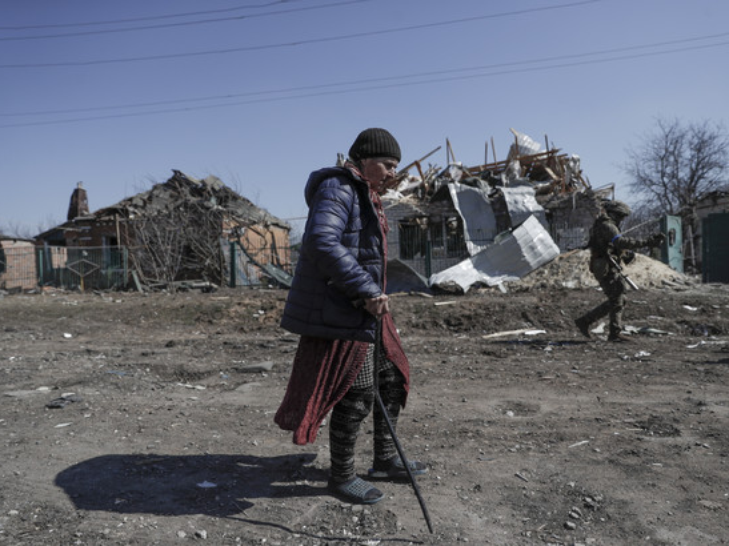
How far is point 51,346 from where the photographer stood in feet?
25.6

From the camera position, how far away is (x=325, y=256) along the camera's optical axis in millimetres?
2371

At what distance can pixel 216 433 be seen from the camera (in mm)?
3661

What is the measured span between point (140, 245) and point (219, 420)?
55.2 ft

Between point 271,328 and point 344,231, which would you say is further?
point 271,328

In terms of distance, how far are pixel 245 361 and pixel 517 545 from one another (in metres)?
4.80

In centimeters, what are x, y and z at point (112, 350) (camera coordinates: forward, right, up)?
(743, -343, -106)

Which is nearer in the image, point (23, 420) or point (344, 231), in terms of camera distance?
point (344, 231)

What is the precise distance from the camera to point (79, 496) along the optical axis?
265 centimetres

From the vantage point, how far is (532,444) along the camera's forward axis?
3331 millimetres

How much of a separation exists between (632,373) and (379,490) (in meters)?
3.74

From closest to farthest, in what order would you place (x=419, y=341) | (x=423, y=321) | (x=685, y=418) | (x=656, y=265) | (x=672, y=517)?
(x=672, y=517) < (x=685, y=418) < (x=419, y=341) < (x=423, y=321) < (x=656, y=265)

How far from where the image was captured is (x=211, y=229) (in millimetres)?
19554

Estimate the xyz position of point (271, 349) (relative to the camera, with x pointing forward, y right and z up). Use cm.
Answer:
(740, -127, -104)

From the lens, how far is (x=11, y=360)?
21.2ft

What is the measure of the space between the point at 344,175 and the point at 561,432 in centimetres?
227

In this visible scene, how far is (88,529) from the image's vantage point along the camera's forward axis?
2316mm

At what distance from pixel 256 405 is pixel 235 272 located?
1295 cm

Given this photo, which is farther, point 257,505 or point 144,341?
point 144,341

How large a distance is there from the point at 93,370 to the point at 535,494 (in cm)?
480

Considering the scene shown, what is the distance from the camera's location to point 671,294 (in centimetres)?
1057

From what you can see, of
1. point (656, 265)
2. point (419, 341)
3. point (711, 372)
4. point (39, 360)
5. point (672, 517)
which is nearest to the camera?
point (672, 517)

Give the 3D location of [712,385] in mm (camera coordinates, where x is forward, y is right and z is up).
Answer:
(4720, 3050, -987)
